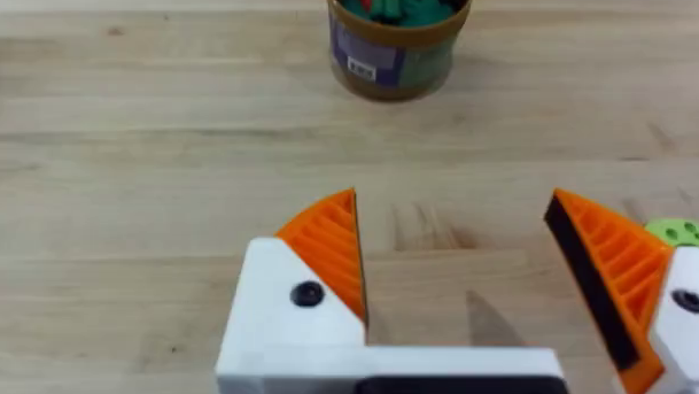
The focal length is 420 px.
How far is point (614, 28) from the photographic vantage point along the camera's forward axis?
0.35 metres

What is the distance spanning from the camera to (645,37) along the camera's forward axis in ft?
1.14

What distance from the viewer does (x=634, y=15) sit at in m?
0.35

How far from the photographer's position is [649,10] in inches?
13.68

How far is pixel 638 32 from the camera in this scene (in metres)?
0.35
